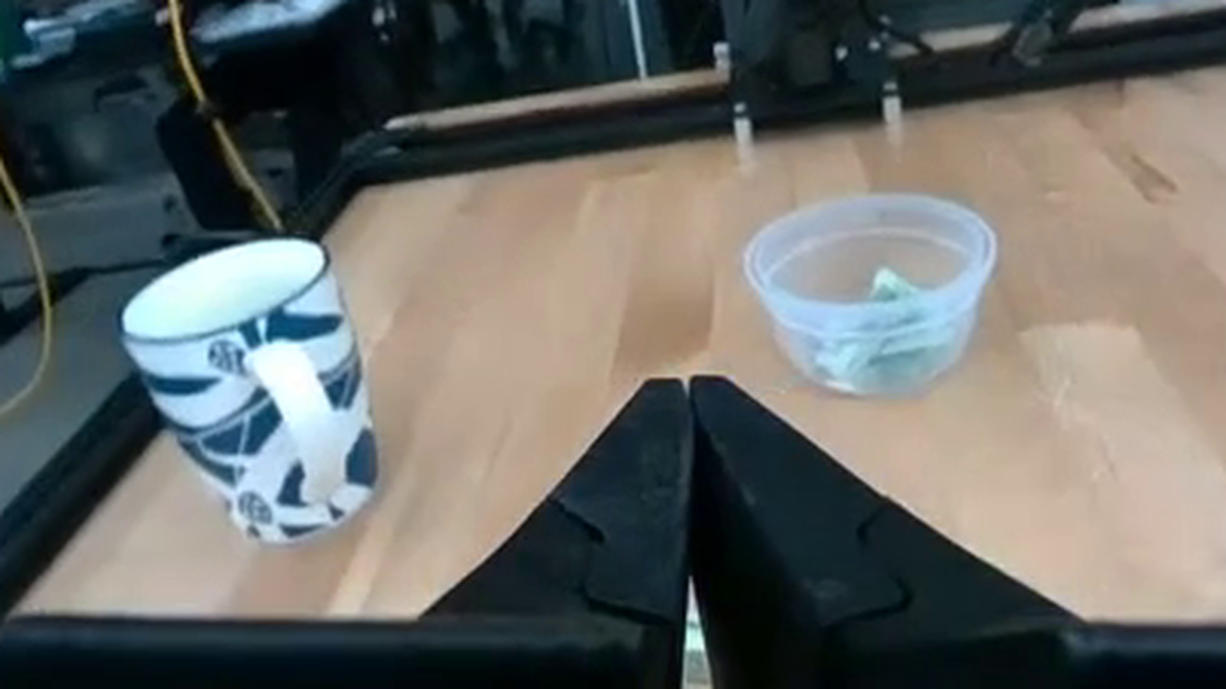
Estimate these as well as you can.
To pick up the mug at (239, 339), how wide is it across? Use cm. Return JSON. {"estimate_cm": 7.5}
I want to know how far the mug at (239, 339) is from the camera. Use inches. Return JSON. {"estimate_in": 14.1}
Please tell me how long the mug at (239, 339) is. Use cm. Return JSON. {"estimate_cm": 12.3}
